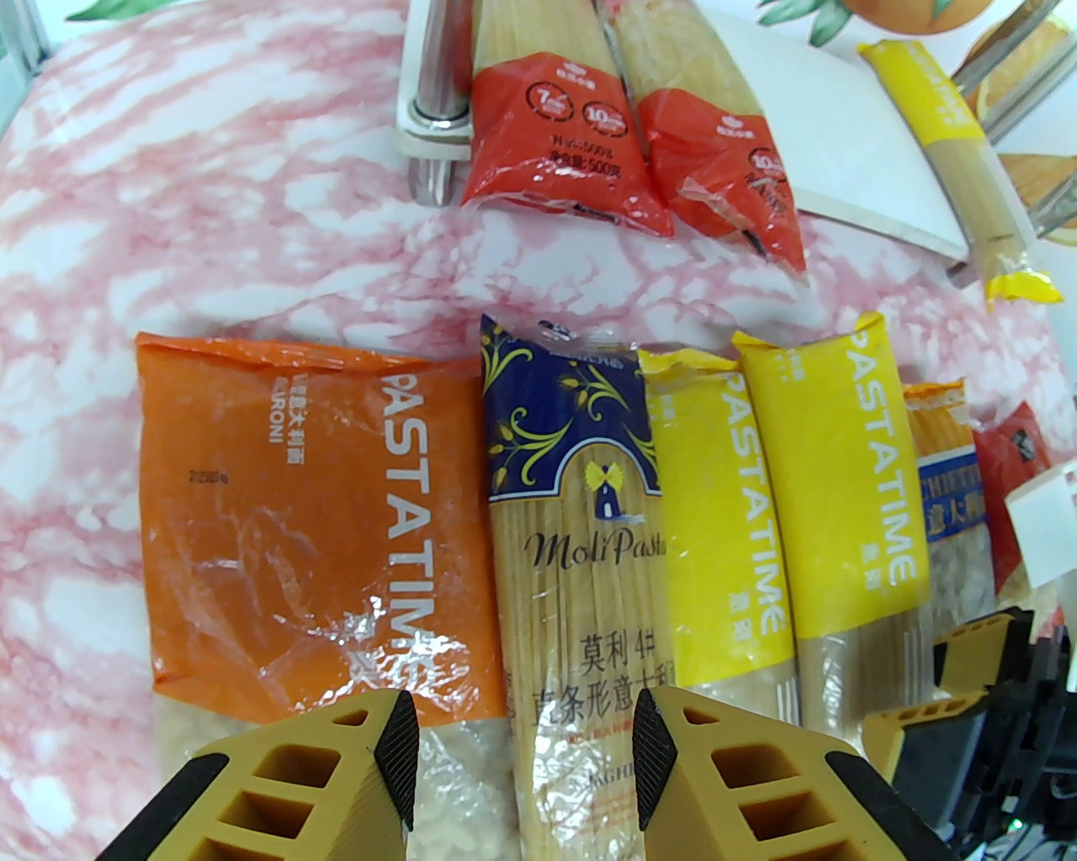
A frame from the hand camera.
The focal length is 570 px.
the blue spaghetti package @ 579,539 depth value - 20.2 centimeters.
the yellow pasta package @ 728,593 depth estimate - 23.1 centimeters.
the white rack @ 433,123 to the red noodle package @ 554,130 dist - 6.2 centimeters.
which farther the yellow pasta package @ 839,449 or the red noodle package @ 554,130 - The yellow pasta package.
